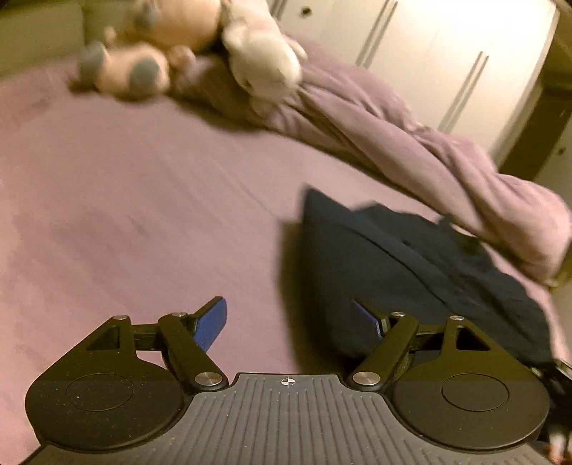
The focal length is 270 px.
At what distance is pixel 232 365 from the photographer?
205mm

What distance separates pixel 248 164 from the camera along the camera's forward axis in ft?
1.50

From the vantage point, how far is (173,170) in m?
0.37

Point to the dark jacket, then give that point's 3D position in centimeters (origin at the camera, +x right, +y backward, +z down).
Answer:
(411, 272), at (15.1, -29.8, 4.4)

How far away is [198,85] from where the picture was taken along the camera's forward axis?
1.785 feet

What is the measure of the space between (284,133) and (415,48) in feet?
5.51

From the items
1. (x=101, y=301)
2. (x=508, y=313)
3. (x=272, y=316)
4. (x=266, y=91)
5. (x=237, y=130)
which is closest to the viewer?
(x=101, y=301)

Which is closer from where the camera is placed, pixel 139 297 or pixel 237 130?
pixel 139 297

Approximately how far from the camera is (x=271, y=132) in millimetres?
604

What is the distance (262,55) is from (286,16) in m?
1.75

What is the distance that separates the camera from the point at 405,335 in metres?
0.08

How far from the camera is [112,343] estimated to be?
7.5 cm

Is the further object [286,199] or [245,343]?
[286,199]

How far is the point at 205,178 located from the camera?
0.38 meters

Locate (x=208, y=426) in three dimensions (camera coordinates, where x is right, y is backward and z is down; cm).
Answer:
(-1.7, -4.4, 4.0)

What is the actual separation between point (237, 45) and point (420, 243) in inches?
20.23

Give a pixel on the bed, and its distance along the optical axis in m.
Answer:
(125, 200), 0.293 m

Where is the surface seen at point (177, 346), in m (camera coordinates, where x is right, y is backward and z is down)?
(-0.035, -0.074, 0.035)

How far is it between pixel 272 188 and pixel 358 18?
190.3 cm
